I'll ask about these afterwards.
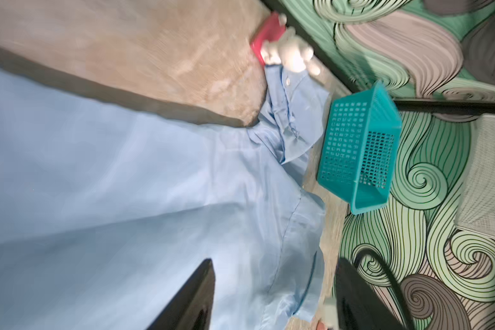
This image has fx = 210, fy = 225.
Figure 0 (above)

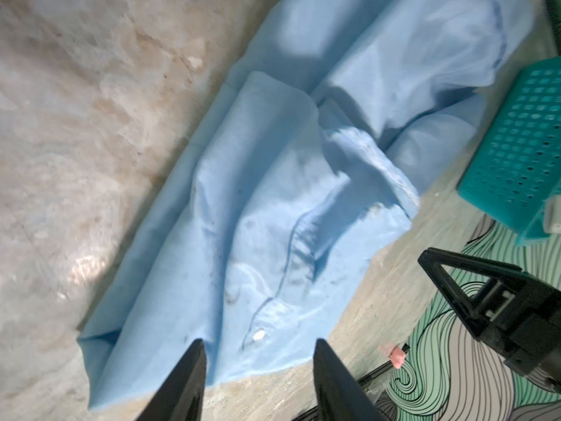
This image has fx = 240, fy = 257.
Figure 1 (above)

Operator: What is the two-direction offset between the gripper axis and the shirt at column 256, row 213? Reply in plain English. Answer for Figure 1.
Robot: To face the shirt at column 256, row 213 head-on, the hand should translate 0 mm to the left and 28 mm up.
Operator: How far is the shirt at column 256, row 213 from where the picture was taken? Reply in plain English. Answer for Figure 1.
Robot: The distance between the lens and the shirt at column 256, row 213 is 131 mm.
